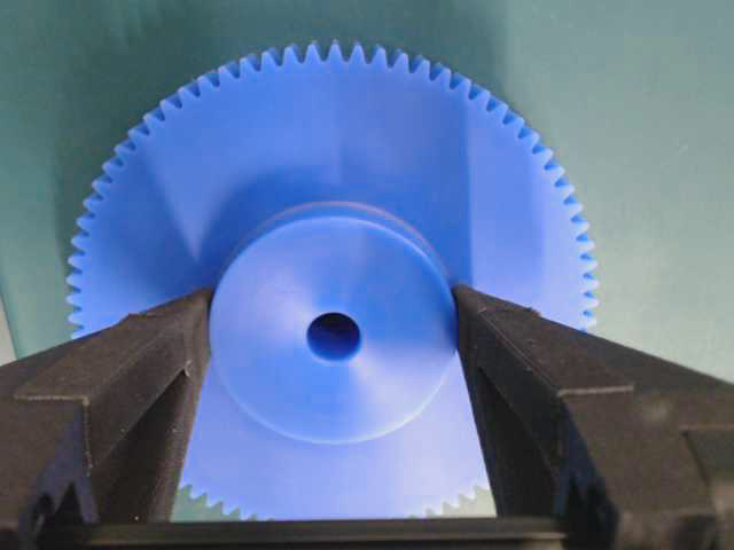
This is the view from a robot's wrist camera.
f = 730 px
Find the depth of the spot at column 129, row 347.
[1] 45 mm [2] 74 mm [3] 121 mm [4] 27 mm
3
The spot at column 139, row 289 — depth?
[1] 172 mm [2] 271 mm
1
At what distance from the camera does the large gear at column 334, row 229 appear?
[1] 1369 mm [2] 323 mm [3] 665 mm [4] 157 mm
4
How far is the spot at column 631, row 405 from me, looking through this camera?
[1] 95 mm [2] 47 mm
1
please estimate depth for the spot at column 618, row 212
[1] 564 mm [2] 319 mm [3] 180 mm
3
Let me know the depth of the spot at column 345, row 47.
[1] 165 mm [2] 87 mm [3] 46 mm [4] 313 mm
1
